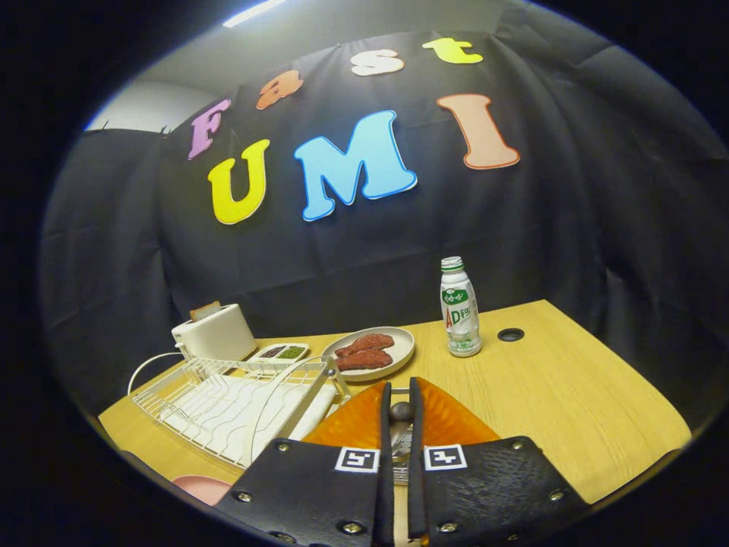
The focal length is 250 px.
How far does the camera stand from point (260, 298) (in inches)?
30.02

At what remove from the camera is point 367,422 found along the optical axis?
9.0 centimetres

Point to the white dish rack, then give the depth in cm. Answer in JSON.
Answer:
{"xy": [227, 399], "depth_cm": 37.6}

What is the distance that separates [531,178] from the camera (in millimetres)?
488

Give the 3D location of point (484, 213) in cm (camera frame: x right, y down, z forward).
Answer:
(28.7, -17.1, 54.0)

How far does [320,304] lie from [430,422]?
64.0 centimetres

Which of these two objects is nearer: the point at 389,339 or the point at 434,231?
the point at 389,339

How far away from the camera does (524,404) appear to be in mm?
217

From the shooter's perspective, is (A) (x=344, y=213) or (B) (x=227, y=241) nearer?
(A) (x=344, y=213)

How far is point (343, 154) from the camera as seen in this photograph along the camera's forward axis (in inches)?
24.32

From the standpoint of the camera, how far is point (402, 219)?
0.598 m

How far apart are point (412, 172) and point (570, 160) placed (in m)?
0.456

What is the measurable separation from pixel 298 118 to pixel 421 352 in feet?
2.827

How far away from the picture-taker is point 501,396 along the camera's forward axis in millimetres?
252

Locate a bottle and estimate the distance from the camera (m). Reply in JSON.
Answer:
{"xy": [459, 308], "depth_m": 0.374}

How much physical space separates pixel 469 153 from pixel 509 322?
0.484 meters

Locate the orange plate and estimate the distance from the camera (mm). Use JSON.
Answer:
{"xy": [451, 418], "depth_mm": 87}

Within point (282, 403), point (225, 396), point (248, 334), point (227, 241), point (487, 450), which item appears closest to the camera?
point (487, 450)

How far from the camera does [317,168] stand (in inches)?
25.56

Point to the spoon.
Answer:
(402,432)

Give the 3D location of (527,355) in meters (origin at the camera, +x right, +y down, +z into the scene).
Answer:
(0.260, 0.154, 0.319)
